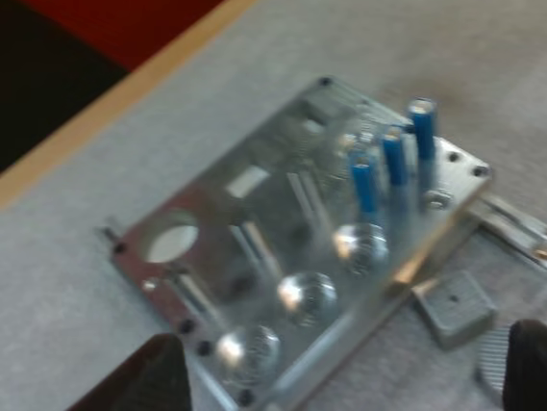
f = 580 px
object width the grey square block seen at (456, 307)	44 mm.
sensor-to-grey square block seen at (456, 307) distance	394 mm.
